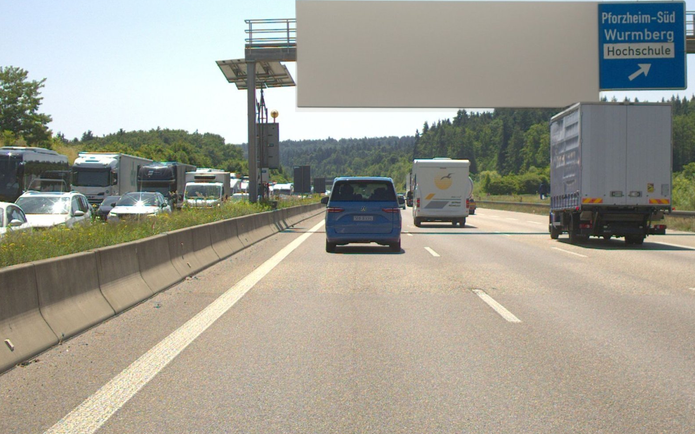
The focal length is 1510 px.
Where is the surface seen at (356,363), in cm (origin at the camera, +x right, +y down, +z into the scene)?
(8, 125, 1298)

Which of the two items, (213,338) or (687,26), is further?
(687,26)

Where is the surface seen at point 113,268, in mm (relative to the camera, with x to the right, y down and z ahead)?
(-2824, 618, 18358)

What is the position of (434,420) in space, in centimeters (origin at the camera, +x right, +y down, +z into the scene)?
(56, 131, 981)

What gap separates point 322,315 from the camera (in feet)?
58.6

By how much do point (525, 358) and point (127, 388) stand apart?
3.76m

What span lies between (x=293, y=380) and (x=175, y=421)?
7.38 feet

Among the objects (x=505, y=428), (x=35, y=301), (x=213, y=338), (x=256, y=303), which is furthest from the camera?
(x=256, y=303)

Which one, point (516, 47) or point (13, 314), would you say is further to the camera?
point (516, 47)

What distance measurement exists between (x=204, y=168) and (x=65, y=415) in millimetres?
68184

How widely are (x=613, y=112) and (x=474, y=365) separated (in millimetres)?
28696

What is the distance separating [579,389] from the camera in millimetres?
11244

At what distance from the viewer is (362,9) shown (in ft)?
196

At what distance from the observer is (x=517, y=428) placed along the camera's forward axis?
9.43m

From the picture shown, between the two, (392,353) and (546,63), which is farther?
(546,63)

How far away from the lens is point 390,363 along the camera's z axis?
42.7ft

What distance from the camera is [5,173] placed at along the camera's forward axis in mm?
67374

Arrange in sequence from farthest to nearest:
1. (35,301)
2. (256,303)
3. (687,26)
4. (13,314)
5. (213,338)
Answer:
(687,26), (256,303), (213,338), (35,301), (13,314)

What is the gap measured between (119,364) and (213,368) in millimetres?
836

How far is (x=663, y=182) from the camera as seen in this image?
40.5m

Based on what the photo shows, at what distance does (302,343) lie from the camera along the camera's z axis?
1461cm

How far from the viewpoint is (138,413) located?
10110mm

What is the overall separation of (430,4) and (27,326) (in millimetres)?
47678
